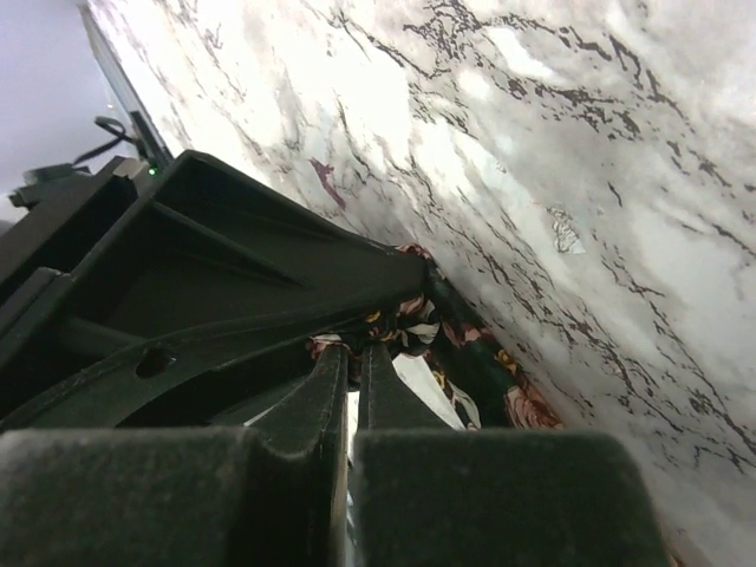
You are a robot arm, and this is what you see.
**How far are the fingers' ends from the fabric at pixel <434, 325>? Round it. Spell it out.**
One inch.

